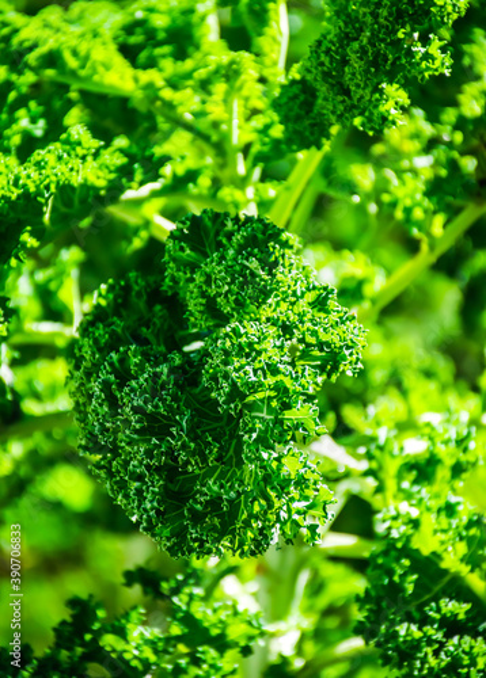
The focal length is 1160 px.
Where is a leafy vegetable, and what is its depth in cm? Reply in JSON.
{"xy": [212, 387], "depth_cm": 68.2}
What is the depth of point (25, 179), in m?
0.738
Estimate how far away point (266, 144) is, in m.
0.801
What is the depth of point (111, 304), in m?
0.769
